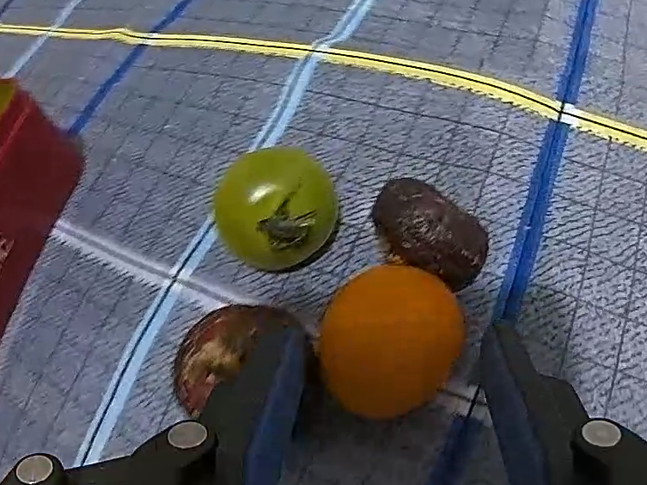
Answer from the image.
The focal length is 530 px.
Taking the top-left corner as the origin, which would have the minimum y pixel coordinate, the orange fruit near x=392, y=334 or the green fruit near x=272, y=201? the green fruit
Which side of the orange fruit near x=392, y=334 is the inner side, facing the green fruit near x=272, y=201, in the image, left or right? left
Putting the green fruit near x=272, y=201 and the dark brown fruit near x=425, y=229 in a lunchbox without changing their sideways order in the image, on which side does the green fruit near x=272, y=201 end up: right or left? left
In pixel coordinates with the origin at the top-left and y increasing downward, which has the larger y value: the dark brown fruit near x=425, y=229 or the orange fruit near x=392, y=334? the orange fruit
